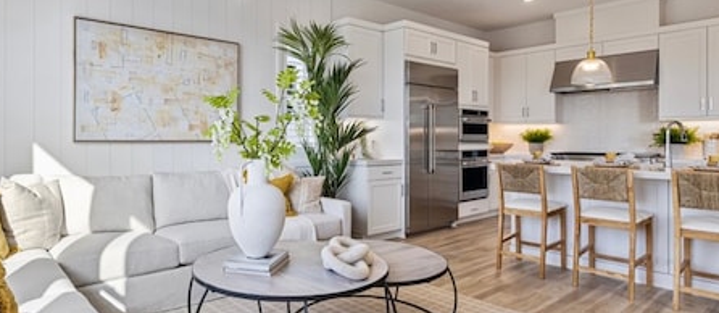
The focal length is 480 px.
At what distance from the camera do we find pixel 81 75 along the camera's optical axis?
339cm

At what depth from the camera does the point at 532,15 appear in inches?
266

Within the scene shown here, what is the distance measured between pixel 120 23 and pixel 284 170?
176 centimetres

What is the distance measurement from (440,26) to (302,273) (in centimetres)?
544

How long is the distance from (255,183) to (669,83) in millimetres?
5375

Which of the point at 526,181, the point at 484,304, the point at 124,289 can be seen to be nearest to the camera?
the point at 124,289

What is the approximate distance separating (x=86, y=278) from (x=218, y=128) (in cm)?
128

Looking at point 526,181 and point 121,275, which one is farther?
point 526,181

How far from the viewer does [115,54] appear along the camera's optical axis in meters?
3.55

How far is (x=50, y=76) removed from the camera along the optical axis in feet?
10.7

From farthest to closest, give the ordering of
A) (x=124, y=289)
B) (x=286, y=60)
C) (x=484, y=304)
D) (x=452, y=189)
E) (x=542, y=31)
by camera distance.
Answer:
(x=542, y=31), (x=452, y=189), (x=286, y=60), (x=484, y=304), (x=124, y=289)

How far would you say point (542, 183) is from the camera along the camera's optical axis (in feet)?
12.2

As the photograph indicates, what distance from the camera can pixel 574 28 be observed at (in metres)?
6.46

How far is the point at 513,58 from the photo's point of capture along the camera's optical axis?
7051 millimetres

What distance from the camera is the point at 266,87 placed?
15.0 ft

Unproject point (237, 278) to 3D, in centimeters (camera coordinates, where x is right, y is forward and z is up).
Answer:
(-52, 198, -51)

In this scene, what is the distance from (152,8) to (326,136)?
1.87m

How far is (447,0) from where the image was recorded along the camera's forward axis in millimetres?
5930

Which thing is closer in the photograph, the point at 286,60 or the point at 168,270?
the point at 168,270

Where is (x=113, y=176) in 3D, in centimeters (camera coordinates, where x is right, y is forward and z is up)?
(-180, 335, -15)

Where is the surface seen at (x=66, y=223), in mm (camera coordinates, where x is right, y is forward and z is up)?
(-1876, 2904, -428)

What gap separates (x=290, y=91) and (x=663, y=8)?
5.49 meters

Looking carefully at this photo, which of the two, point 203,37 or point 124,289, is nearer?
point 124,289
